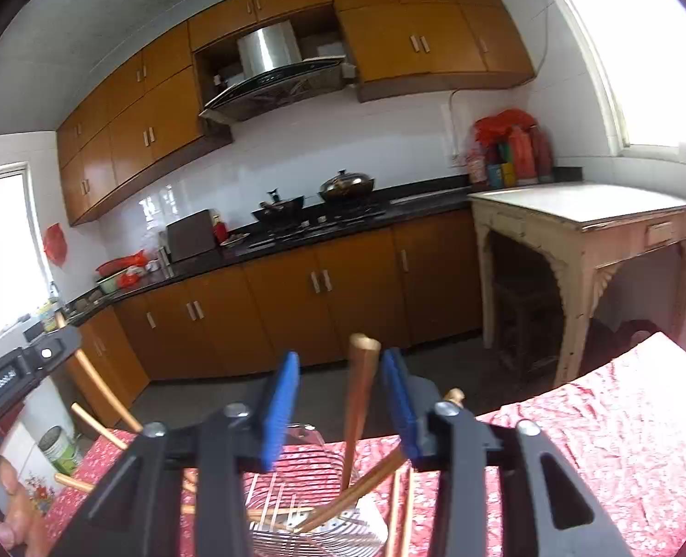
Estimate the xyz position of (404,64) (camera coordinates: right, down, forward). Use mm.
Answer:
(331, -1147, 1169)

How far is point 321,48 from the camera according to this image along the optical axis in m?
1.453

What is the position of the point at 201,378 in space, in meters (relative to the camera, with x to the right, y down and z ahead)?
(-0.970, 0.680, 1.686)

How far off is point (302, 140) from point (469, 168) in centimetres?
110.1

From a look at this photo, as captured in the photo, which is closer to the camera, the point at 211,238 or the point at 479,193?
the point at 479,193

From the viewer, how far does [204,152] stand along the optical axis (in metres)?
1.666

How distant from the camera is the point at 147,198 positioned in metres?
1.848

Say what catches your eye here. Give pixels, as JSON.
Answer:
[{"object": "red floral tablecloth", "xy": [595, 429]}, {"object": "worn white table", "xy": [586, 208]}, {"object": "wire utensil rack", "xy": [314, 535]}]

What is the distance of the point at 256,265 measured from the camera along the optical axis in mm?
1365

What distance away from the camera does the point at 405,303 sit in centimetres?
140.2

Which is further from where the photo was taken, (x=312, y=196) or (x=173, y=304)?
(x=312, y=196)

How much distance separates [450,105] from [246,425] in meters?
2.057

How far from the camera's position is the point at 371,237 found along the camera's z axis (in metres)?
1.299

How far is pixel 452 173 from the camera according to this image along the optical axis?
170.4cm

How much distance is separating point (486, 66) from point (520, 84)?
0.442 m

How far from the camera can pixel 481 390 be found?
3.568 feet

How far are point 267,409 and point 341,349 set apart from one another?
1475 millimetres
